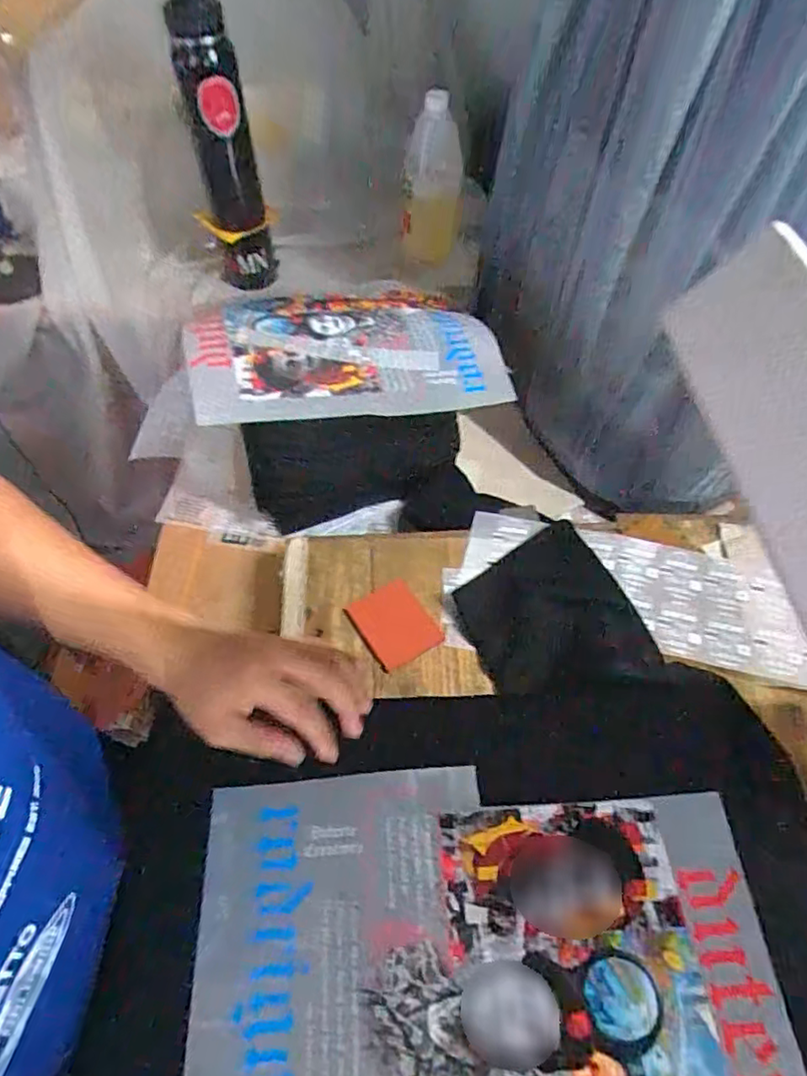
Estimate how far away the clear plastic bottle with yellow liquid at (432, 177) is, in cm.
92.3
